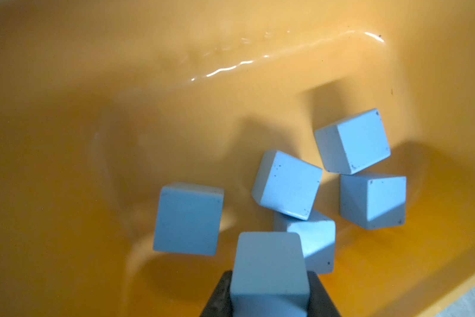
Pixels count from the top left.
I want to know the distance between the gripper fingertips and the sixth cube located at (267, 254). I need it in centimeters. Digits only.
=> 2.4
